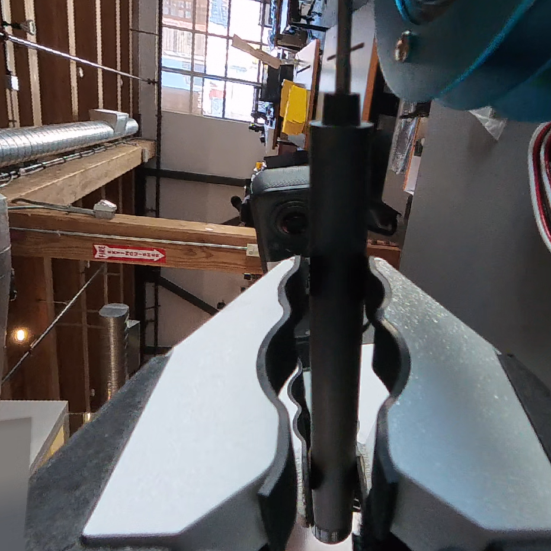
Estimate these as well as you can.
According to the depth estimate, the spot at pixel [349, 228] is twelve centimetres from the camera.
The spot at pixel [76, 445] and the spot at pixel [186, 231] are three hundred thirty-four centimetres apart.
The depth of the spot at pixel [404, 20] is eleven centimetres.
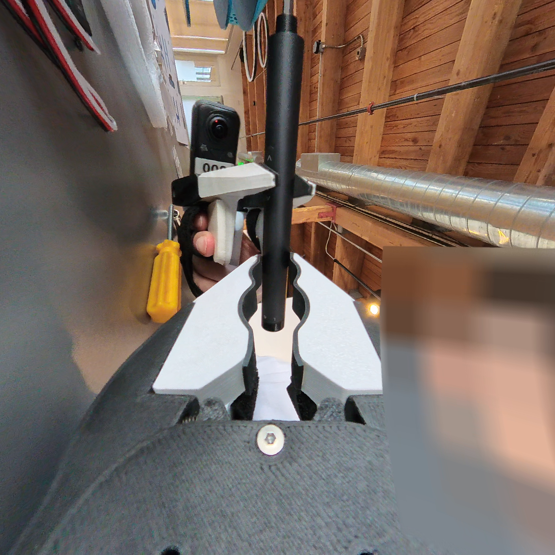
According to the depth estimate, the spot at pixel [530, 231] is one hundred eighteen centimetres from the camera.
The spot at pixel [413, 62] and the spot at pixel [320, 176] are one hundred forty-three centimetres apart.
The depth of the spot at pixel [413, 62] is two hundred thirty-nine centimetres.
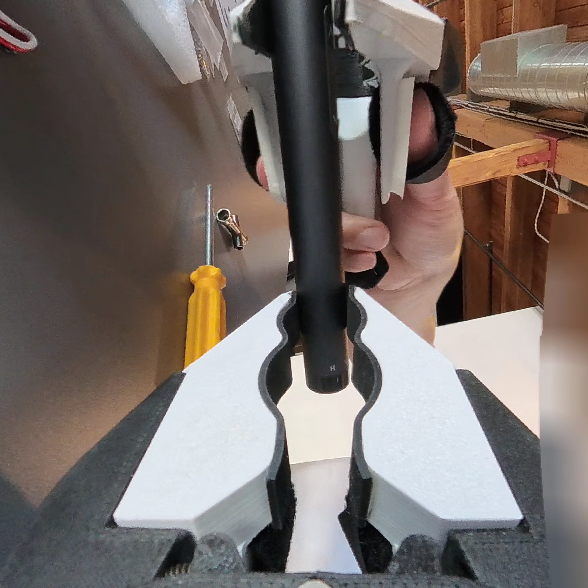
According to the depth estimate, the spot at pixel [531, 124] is three hundred twenty-nine centimetres from the camera.
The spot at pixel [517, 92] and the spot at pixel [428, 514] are three hundred sixty-six centimetres apart.
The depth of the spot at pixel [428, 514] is six centimetres.
